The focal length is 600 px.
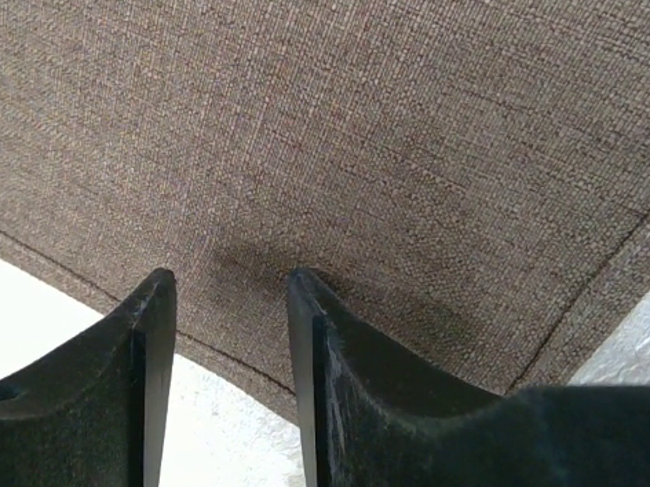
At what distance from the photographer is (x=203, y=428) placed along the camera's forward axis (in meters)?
0.19

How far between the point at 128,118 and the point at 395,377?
0.10 meters

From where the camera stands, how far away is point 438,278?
143 millimetres

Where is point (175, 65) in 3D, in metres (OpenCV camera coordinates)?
(-0.035, -0.042, 0.137)

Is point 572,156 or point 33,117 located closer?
point 572,156

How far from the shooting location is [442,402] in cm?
7.5

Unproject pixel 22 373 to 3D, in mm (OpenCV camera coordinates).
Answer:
(-42, 18, 79)

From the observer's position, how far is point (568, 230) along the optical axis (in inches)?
5.12

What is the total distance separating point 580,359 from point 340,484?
8.2 cm

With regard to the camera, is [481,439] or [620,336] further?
[620,336]

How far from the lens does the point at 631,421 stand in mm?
36

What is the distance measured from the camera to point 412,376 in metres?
0.08

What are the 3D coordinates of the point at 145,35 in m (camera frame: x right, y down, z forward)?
(-0.043, -0.049, 0.135)

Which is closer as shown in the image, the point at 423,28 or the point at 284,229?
the point at 423,28

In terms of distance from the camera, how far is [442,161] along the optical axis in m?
0.13

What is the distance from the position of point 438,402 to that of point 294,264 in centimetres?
8.2

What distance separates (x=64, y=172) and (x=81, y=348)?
0.09m

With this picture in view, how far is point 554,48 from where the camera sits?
0.379 ft

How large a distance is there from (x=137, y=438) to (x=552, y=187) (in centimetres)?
9.2

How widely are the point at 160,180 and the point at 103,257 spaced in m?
0.03

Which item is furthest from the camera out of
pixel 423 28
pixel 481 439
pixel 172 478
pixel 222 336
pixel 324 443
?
pixel 172 478

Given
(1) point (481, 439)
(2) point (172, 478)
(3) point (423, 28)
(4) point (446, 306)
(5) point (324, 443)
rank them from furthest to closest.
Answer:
1. (2) point (172, 478)
2. (4) point (446, 306)
3. (3) point (423, 28)
4. (5) point (324, 443)
5. (1) point (481, 439)

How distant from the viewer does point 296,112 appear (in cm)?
13.4
